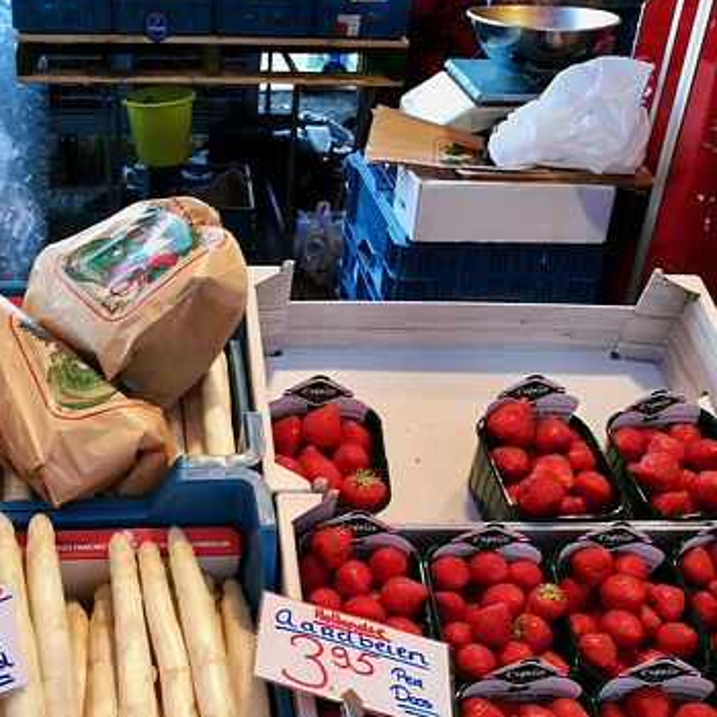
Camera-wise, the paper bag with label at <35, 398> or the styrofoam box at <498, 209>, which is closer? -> paper bag with label
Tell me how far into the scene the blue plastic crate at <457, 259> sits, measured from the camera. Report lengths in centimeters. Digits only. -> 188.6
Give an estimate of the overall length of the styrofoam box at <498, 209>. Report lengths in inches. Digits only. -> 11.9
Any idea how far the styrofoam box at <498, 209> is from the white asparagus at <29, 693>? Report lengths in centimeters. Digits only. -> 112.6
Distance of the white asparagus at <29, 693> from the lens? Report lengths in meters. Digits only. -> 0.995
